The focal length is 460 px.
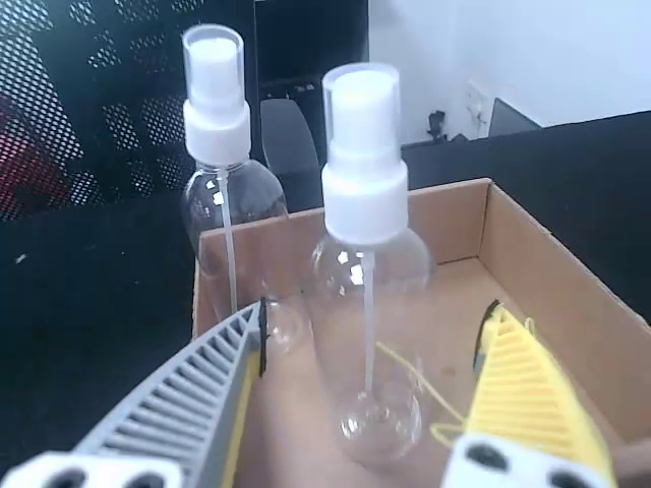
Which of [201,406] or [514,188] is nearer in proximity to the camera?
[201,406]

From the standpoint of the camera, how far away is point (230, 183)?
17.5cm

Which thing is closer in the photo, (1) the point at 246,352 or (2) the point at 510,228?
(1) the point at 246,352

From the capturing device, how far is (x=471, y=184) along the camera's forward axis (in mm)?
249

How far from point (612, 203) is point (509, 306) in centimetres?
14.8

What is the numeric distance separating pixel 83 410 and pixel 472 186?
0.755ft

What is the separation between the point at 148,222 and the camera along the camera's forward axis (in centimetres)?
36.6

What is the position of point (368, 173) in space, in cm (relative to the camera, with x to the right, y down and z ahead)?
(1.6, -1.8, 13.1)

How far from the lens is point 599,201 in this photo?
333 millimetres

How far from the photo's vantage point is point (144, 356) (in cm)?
25.4

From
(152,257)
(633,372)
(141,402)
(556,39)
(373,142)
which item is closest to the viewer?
(141,402)

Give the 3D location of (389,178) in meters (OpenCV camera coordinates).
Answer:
(0.022, -0.017, 0.133)

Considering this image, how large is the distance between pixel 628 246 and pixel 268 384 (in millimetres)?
241

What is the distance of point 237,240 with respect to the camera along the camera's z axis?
0.189 meters

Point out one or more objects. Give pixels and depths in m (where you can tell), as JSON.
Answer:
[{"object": "clear bottle", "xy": [366, 296]}, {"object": "cardboard box", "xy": [529, 265], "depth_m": 0.230}]

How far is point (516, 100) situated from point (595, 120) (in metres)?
1.014

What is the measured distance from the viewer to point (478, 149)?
1.311 feet

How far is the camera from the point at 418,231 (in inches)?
10.04
